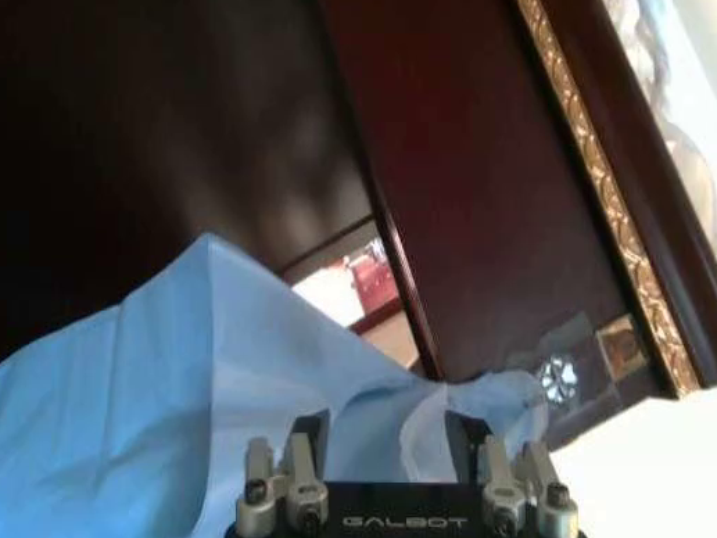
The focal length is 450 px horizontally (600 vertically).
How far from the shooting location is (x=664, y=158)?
288 millimetres

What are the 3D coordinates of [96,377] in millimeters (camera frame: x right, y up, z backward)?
(-205, -64, -354)

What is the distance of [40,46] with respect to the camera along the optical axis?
0.39 meters

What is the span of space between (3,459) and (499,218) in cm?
38.7

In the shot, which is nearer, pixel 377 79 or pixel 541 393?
pixel 541 393

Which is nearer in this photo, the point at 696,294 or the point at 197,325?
the point at 696,294

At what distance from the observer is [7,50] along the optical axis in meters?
0.39

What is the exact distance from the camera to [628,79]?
0.30 metres

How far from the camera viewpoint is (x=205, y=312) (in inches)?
12.91

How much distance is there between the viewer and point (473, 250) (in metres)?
0.31

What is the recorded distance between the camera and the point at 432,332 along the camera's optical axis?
0.30 meters

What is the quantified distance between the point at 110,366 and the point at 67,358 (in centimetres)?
4.7

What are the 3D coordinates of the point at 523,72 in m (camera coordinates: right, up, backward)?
(0.118, 0.105, -0.323)

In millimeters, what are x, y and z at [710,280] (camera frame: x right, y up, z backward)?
(217, -5, -272)

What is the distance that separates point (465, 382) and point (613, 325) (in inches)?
4.03

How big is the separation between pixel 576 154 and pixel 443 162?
9.1cm

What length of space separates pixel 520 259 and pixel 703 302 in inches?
4.32

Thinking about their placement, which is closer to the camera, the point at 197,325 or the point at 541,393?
the point at 541,393

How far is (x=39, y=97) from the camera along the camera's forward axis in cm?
40.9

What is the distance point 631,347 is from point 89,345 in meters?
0.41

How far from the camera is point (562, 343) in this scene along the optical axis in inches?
11.59
